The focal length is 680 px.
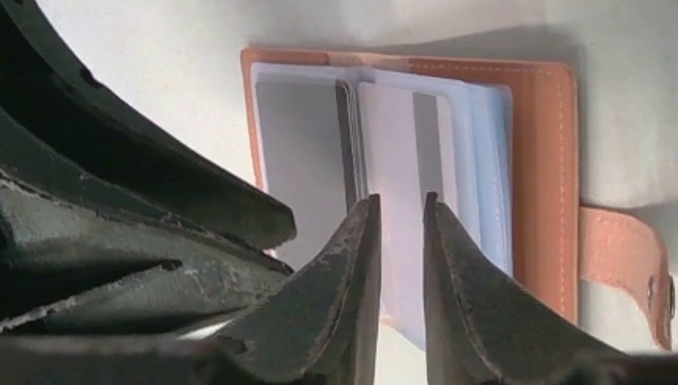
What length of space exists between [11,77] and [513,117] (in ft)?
0.475

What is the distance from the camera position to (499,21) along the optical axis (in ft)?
0.619

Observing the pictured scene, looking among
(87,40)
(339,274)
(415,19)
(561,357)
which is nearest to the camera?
(561,357)

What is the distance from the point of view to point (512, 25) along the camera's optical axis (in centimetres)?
18.6

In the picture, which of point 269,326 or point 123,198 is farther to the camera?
point 123,198

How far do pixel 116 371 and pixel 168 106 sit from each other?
0.334 metres

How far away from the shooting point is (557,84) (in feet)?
0.585

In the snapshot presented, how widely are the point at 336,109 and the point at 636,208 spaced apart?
0.118 m

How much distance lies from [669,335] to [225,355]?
172mm

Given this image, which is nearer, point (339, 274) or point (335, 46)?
point (339, 274)

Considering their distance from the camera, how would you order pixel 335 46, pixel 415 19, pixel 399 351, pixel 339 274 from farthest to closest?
pixel 399 351 → pixel 335 46 → pixel 415 19 → pixel 339 274

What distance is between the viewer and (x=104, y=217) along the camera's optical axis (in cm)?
18.0

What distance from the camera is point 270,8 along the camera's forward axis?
0.269 metres

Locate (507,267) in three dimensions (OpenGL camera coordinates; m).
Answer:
(0.053, -0.023, -0.208)

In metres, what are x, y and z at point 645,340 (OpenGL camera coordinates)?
(0.085, -0.041, -0.183)

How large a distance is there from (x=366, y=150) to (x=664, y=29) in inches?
4.66

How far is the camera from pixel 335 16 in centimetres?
24.1

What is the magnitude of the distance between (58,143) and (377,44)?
0.105 metres

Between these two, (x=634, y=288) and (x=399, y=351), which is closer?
(x=634, y=288)

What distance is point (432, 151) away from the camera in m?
0.223

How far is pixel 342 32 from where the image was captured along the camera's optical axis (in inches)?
9.48

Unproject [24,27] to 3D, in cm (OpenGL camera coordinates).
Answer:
(-8.9, 4.7, -19.9)

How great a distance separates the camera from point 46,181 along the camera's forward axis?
0.565ft
